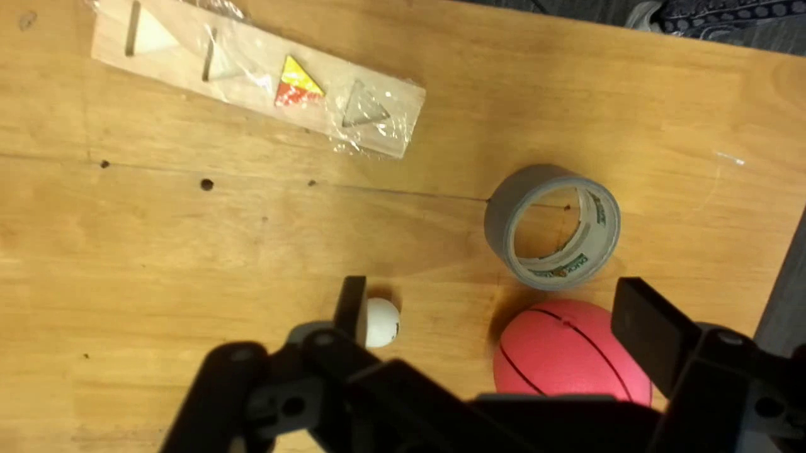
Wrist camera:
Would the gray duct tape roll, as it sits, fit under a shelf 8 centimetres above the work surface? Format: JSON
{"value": true}
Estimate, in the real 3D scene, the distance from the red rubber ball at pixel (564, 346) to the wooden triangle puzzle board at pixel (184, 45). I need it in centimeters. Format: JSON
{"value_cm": 33.0}
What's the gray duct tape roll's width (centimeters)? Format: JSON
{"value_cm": 10.1}
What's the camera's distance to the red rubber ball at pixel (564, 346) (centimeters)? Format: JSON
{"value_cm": 32.7}
